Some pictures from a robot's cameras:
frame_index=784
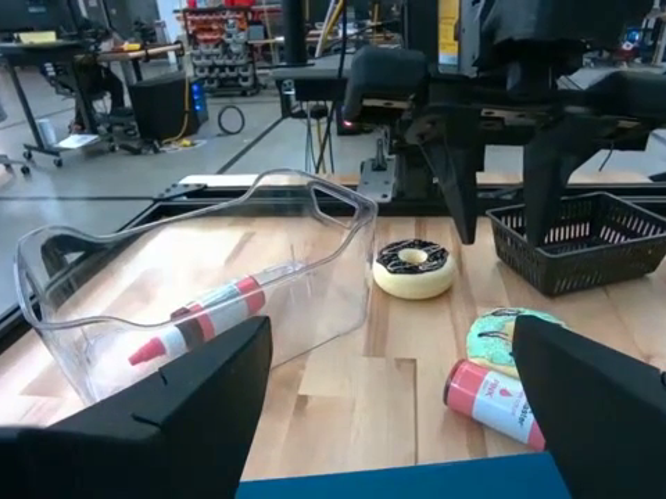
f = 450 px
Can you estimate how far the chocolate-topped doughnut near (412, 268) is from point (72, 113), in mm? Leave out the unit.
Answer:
5147
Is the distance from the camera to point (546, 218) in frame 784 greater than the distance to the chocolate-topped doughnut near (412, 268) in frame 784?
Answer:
No
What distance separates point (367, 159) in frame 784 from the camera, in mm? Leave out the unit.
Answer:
717
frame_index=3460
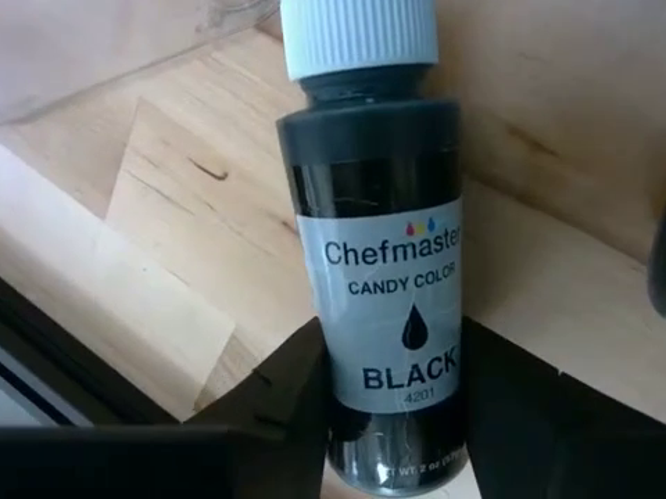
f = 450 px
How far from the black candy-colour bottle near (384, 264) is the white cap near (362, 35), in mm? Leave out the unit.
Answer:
37
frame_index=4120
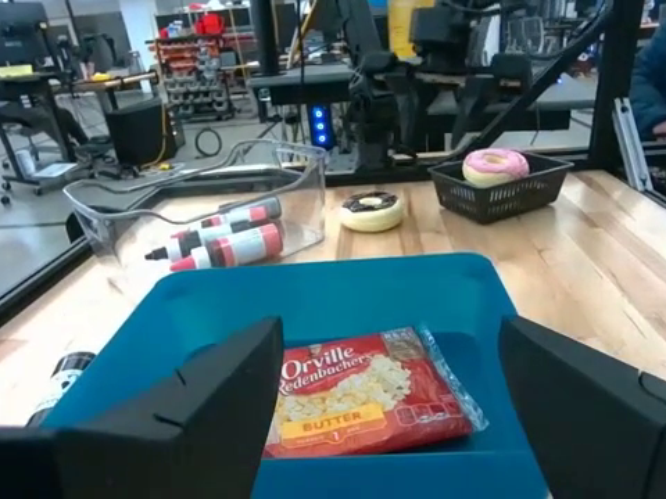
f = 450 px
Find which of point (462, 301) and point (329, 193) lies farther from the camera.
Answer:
point (329, 193)
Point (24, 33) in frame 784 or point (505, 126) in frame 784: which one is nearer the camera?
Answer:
point (505, 126) in frame 784
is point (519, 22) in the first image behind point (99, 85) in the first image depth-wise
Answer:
No
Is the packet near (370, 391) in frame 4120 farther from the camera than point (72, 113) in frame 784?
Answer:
No
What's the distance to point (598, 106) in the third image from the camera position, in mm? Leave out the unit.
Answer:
651
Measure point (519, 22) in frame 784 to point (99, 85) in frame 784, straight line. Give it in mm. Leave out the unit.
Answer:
4779
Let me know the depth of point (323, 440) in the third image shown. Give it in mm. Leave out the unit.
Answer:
257
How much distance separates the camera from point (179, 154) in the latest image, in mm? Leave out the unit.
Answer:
4706
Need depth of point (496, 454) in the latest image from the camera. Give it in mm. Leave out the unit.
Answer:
181
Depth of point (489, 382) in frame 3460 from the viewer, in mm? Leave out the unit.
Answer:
78
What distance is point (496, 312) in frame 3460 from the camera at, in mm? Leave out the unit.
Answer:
108
